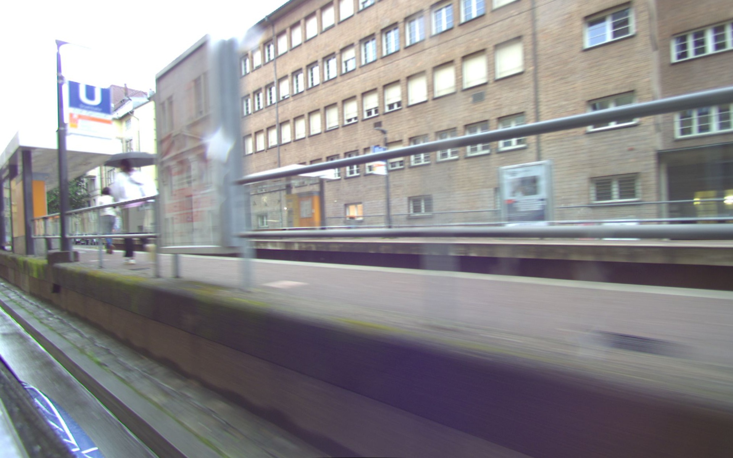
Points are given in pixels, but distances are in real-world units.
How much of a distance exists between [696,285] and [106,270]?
261 inches

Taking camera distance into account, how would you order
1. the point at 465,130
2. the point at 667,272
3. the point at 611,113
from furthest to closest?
1. the point at 667,272
2. the point at 465,130
3. the point at 611,113

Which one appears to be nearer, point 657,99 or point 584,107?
point 657,99

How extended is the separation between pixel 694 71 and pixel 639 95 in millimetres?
154

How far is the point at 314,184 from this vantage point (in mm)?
2316

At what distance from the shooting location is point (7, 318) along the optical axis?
7.08 m

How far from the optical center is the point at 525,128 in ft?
5.11

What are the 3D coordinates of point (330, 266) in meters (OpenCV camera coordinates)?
(-0.38, 0.48, 4.83)

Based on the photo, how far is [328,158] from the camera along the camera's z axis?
2247mm

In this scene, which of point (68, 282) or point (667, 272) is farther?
point (667, 272)

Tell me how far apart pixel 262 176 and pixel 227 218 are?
63 cm

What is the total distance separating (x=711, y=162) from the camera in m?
16.7

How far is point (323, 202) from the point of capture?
96.8 inches

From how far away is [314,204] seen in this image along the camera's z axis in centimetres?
247

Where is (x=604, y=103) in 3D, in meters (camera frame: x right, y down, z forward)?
(0.91, -0.45, 1.42)

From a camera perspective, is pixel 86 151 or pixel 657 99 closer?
pixel 657 99

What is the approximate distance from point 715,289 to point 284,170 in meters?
3.04

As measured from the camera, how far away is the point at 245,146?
3.21m

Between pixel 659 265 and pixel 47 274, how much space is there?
39.1ft

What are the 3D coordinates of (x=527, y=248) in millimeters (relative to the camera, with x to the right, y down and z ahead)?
(3981, 488, 9102)

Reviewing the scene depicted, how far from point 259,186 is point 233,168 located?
1.46ft

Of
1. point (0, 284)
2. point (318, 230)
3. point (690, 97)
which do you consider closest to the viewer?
point (690, 97)

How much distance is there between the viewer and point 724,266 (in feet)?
24.4
